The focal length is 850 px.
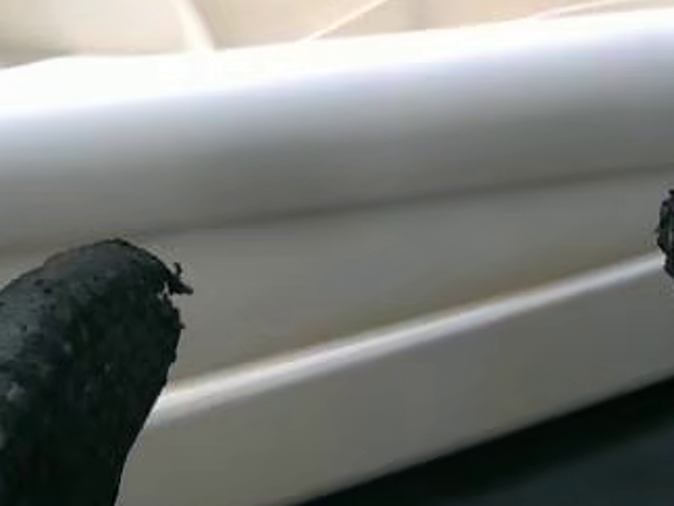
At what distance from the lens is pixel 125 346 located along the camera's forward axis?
88 millimetres

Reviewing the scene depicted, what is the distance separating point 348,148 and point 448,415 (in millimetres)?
52

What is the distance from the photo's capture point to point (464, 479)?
15.9cm

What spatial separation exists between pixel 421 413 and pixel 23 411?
0.090 meters

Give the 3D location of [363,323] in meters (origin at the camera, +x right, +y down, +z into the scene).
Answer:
(0.005, 0.012, 0.141)

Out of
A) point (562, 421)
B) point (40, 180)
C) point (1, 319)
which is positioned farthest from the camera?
point (562, 421)

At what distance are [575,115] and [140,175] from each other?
7.0 cm

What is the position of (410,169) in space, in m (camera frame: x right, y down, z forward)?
(0.012, -0.013, 0.133)

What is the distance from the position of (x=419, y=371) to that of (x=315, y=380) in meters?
0.018

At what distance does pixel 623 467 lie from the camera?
16.2 centimetres

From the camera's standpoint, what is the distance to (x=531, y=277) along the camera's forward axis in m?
0.146

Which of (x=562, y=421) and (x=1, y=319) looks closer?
(x=1, y=319)

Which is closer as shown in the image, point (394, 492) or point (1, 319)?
point (1, 319)

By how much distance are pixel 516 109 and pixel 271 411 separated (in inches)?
2.44

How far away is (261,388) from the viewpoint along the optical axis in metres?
0.133

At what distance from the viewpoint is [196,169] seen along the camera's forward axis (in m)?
0.127

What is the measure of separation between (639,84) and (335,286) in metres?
0.061

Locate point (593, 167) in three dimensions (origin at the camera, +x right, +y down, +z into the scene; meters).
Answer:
(0.044, -0.015, 0.142)

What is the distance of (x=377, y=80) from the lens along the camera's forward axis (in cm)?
13.2

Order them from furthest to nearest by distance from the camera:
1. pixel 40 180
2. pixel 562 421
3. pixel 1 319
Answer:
pixel 562 421, pixel 40 180, pixel 1 319

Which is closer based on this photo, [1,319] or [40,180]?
[1,319]

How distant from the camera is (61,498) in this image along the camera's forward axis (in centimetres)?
7.2

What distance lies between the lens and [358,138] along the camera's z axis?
0.130 meters
